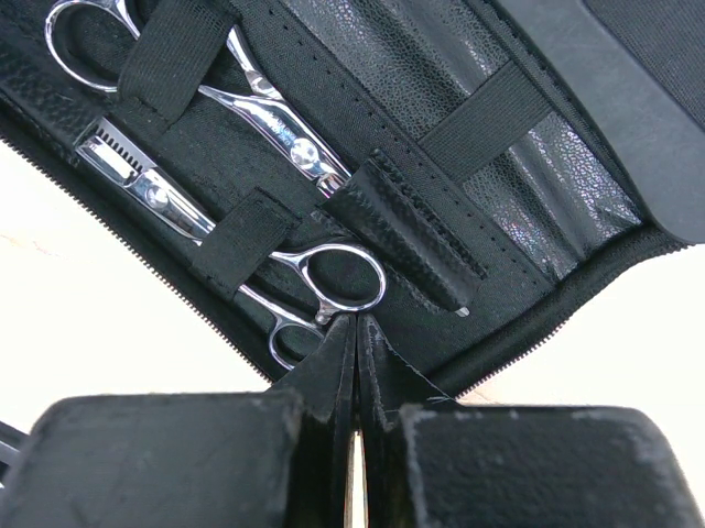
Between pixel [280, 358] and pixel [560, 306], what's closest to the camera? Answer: pixel [560, 306]
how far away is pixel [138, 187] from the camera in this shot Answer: 134 millimetres
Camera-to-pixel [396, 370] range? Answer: 94 millimetres
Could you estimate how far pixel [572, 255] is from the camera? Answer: 130 millimetres
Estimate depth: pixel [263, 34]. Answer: 116 millimetres
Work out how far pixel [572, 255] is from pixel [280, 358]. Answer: 103 millimetres
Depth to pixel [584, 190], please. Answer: 121 millimetres
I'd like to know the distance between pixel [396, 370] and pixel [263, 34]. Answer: 94 millimetres
